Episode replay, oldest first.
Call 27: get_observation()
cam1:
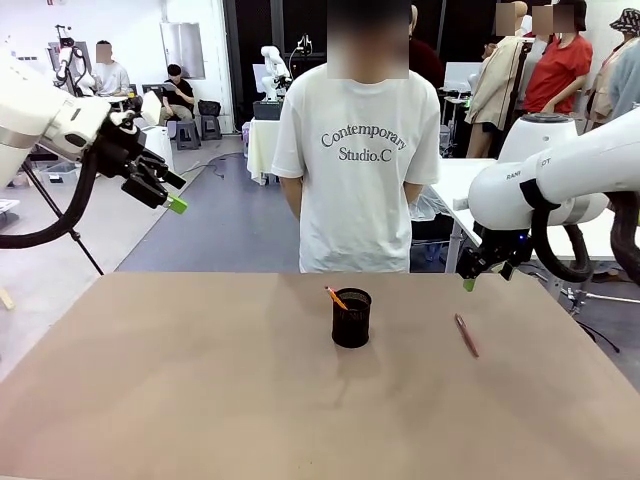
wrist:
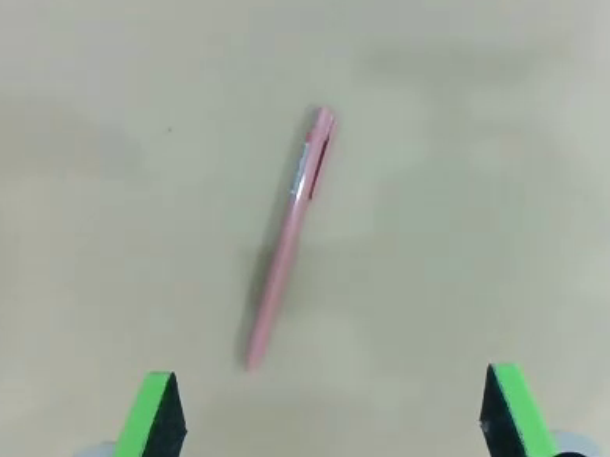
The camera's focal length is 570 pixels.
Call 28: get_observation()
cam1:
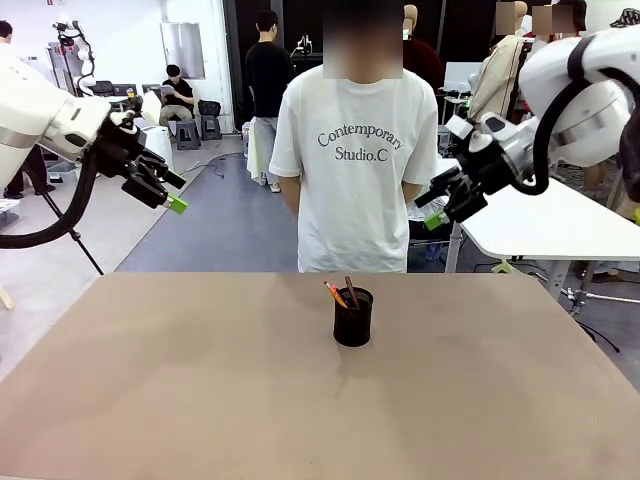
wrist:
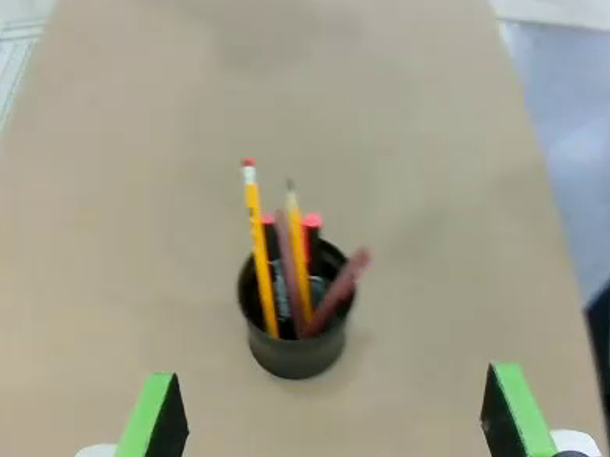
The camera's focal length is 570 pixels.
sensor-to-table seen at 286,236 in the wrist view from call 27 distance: 11.0 in
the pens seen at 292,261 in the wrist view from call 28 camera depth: 16.0 in
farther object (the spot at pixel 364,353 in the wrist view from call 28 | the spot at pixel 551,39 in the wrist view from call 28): the spot at pixel 551,39 in the wrist view from call 28
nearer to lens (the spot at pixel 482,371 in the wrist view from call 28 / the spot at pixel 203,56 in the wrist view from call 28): the spot at pixel 482,371 in the wrist view from call 28
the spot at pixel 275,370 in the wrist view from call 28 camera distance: 17.4 in
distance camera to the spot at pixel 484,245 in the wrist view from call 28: 20.3 in
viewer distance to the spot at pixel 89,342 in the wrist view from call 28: 18.4 in
